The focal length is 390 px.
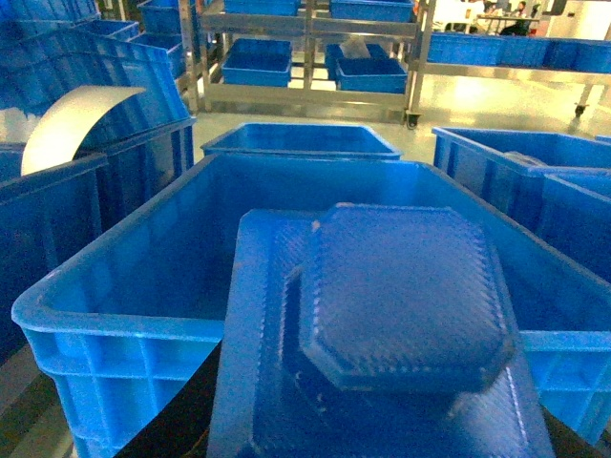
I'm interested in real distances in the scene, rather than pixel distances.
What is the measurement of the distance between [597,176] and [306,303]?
62.9 cm

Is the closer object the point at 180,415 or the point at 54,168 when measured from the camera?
the point at 180,415

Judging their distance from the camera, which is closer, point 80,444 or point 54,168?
point 80,444

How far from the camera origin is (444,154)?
2.997 ft

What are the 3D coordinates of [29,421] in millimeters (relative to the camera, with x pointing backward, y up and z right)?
(-315, -150, -233)

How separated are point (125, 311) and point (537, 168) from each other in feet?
1.811

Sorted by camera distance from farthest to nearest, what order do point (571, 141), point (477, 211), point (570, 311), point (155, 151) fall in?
point (571, 141) > point (155, 151) > point (477, 211) > point (570, 311)

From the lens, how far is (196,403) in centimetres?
6.8

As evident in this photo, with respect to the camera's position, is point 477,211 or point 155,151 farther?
point 155,151

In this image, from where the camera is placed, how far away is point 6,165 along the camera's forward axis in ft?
1.696

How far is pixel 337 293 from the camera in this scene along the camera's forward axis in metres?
0.067

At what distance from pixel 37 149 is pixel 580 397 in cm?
59.7

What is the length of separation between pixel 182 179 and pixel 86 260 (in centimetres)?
20.5

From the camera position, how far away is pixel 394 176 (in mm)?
571

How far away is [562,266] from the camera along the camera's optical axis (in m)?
0.259

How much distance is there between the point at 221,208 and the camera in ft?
1.856

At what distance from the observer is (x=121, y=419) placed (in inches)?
7.80

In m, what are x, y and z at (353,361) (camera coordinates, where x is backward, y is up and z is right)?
(-0.063, -0.020, 0.006)

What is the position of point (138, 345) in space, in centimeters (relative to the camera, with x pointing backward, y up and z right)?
(-17.5, -4.9, -8.0)

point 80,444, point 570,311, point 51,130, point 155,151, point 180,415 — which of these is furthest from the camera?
point 155,151

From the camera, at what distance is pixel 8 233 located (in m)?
0.363

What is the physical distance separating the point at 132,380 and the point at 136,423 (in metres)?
0.034

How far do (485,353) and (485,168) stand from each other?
2.306 ft
